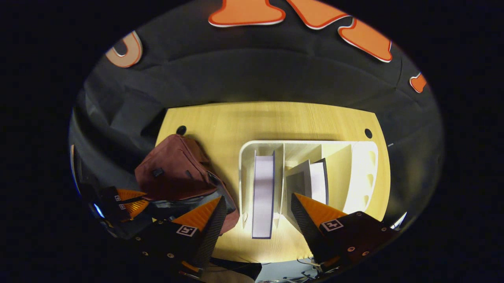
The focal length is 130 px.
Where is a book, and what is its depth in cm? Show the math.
Pixel: (263, 188)
Opposite edges: (253, 194), (274, 195)
Size in pixels = sqrt((274 - 253)^2 + (195 - 194)^2) = 21 px
Physical size ≈ 2.9 cm
Distance from the camera = focal length * physical size / size in pixels = 130 * 2.9 / 21 = 18.0 cm
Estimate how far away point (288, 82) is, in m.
0.312
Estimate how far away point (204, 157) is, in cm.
39.6
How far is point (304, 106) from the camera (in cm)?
47.9
